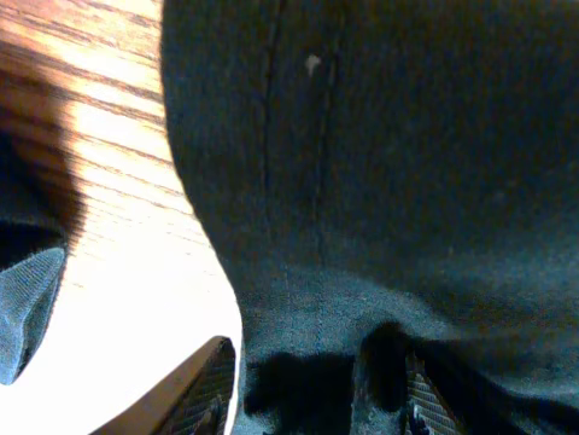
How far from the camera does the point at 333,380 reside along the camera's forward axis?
0.11m

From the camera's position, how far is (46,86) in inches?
3.27

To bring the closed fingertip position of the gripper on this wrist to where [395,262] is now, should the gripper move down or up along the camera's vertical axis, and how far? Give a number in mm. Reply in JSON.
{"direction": "up", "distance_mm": 25}

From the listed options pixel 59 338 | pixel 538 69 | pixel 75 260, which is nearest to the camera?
pixel 538 69

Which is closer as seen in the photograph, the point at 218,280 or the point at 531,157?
the point at 531,157

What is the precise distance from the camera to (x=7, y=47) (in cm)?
8.0

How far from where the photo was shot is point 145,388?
0.537 feet

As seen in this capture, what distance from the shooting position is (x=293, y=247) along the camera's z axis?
8.5 centimetres

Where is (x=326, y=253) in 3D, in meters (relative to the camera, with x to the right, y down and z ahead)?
(0.008, 0.008, 0.083)

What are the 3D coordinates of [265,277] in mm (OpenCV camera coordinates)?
(-5, 14, 93)

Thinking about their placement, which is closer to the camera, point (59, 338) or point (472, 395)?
point (472, 395)

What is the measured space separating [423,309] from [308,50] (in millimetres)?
60

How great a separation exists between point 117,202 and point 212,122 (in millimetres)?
39

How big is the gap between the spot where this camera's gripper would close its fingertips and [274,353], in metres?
0.02

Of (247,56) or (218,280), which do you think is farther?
(218,280)

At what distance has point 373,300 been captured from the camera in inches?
3.51

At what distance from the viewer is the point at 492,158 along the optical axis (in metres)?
0.06

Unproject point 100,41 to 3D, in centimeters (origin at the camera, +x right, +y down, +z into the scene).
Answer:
(-3.4, -3.2, 7.3)

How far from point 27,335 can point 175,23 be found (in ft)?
0.38

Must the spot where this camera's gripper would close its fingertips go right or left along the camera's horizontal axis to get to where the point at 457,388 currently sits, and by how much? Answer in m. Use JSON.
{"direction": "right", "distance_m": 0.023}

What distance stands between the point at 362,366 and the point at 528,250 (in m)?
0.05

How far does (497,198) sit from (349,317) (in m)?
0.04

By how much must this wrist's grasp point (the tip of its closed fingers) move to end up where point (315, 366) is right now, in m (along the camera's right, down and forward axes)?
(0.001, 0.007, 0.012)

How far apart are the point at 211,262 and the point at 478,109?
0.232ft

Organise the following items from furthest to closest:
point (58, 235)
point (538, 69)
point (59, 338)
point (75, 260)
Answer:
point (59, 338) → point (75, 260) → point (58, 235) → point (538, 69)

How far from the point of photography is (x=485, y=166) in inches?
2.55

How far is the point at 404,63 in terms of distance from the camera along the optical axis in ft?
0.19
